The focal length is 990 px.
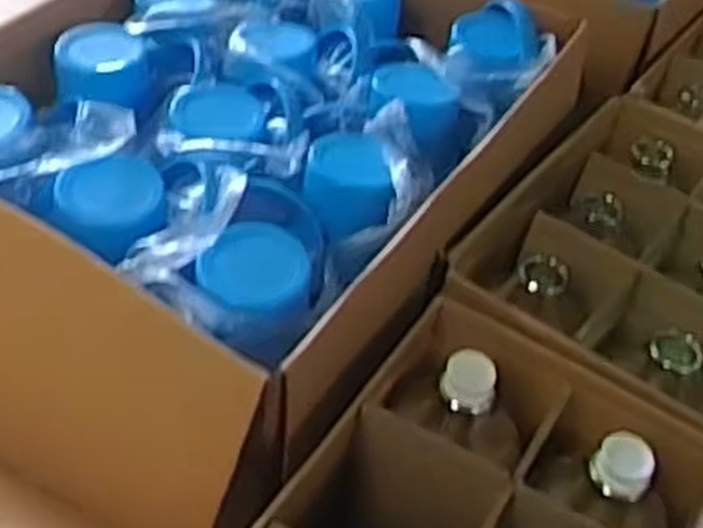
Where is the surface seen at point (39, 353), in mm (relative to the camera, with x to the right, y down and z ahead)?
(-299, 85, 946)

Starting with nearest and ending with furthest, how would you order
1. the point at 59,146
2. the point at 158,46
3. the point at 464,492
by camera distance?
the point at 464,492
the point at 59,146
the point at 158,46

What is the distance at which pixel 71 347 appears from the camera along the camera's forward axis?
939 mm

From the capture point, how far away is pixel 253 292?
0.886 meters

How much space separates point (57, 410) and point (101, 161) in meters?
0.243

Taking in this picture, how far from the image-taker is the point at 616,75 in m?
1.368

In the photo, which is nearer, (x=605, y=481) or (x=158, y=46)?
(x=605, y=481)

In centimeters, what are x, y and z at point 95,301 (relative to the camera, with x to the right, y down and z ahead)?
(-24.1, 3.4, 92.6)

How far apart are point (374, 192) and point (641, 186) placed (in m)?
0.382

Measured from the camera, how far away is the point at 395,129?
1068 millimetres

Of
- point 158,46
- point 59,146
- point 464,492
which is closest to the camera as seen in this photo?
point 464,492

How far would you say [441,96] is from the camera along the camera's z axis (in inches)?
43.14

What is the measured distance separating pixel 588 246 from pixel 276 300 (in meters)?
0.378

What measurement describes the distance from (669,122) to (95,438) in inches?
31.46

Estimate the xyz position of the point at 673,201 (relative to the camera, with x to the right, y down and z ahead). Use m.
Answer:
(0.375, -0.074, 1.167)

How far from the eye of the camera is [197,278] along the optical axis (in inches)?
34.74

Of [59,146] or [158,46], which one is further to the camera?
[158,46]

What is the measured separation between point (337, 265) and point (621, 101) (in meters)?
0.540

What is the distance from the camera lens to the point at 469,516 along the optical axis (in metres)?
0.839

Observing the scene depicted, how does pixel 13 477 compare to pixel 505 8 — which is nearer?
pixel 13 477

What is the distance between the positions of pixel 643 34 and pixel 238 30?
0.583 meters

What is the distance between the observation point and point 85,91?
1066mm

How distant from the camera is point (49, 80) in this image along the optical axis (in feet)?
3.523
